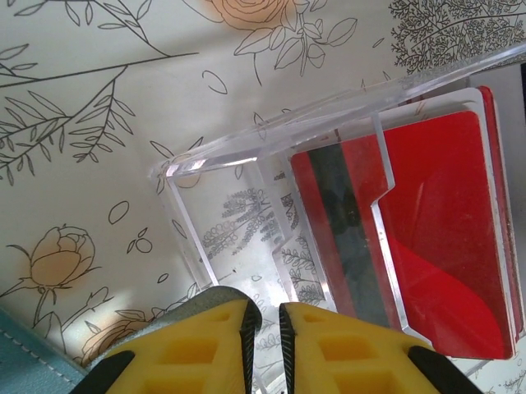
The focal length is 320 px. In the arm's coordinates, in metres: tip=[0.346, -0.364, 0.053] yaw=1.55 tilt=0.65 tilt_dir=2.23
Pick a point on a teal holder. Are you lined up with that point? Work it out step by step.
Teal holder: at (16, 361)
Spot straight below the gripper: (226, 282)
Gap right in the image ≈ -0.065 m
Gap up in the image ≈ -0.010 m
Image right, in the arm's axes = (cos(yaw), sin(yaw)) = (cos(1.55), sin(1.55)) = (0.021, 1.000)
Image up, in the arm's axes = (-sin(yaw), cos(yaw)) = (-1.000, 0.021)
Move = gap right × image right + gap up × image up = -0.065 × (0.021, 1.000) + (-0.010) × (-1.000, 0.021) = (0.009, -0.065) m
New position = tip + move = (0.346, -0.364) + (0.009, -0.065) = (0.355, -0.429) m
Distance to move = √(0.009² + (-0.065)²) = 0.066 m
Lined up (within 0.02 m)? 0.066 ≥ 0.02, so no
